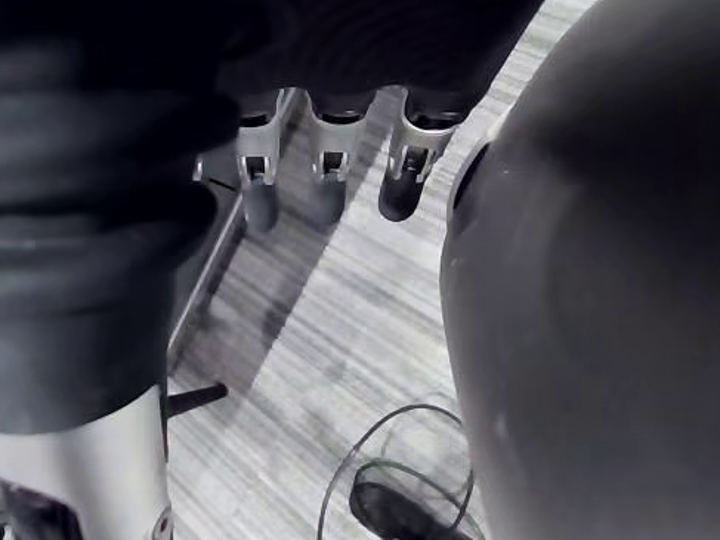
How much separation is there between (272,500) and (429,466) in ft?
0.887

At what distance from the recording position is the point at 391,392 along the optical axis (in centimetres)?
63.0

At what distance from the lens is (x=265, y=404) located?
2.317 ft

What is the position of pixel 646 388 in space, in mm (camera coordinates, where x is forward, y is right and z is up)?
(76, 45, -19)

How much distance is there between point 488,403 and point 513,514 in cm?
2.2

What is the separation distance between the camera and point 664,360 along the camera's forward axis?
0.076 m

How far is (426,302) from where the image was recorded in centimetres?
61.5

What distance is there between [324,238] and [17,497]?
61.8 centimetres

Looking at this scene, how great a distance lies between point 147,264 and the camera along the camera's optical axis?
51mm

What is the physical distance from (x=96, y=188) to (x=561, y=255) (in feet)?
0.272

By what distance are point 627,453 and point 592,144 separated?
0.191ft

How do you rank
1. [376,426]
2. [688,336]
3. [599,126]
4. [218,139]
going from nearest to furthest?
[218,139]
[688,336]
[599,126]
[376,426]

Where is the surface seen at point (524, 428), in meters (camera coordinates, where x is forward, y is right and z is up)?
(0.091, 0.032, -0.031)

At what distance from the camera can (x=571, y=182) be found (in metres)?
0.096

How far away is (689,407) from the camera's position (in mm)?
72

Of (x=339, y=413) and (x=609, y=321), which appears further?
(x=339, y=413)

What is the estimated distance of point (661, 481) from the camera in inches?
2.86

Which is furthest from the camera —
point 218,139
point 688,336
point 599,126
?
point 599,126

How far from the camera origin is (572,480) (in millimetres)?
83

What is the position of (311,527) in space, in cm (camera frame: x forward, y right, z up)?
(67.3, -7.5, -39.4)

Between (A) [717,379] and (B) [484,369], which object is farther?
(B) [484,369]

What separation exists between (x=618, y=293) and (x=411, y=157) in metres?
0.081

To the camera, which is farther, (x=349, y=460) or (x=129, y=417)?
(x=349, y=460)
